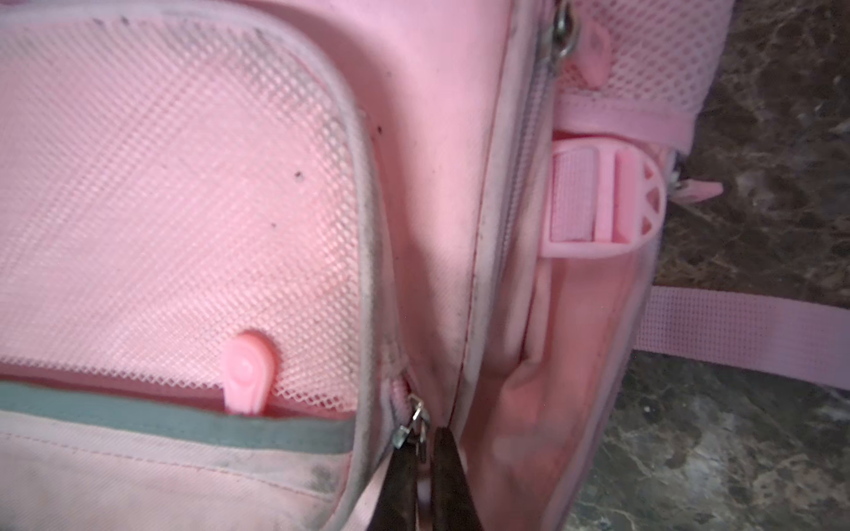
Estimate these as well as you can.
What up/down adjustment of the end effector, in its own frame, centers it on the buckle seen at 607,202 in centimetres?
up 6.8cm
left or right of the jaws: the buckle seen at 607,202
right
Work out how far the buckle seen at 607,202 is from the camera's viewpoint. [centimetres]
7.7cm
